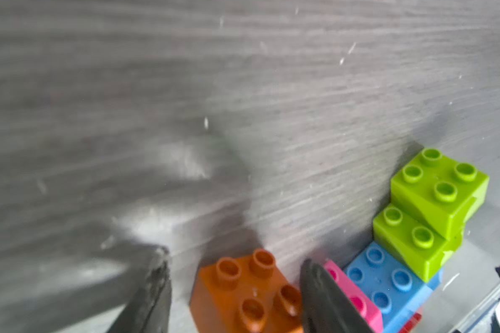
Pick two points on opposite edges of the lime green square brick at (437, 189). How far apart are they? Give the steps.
Physical size ≈ 3.5 cm
Edge pixels: (418, 219), (456, 161)
Apparent size = √((456 − 418)² + (219 − 161)²) = 69 px
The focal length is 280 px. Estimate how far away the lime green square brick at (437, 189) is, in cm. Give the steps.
Depth = focal length × physical size ÷ apparent size = 280 × 3.5 ÷ 69 = 14.2 cm
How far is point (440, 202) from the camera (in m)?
0.135
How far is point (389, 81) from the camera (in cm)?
11.7
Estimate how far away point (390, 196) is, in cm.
15.9
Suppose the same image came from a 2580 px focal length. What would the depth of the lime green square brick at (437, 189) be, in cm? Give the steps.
Depth = focal length × physical size ÷ apparent size = 2580 × 3.5 ÷ 69 = 130.9 cm
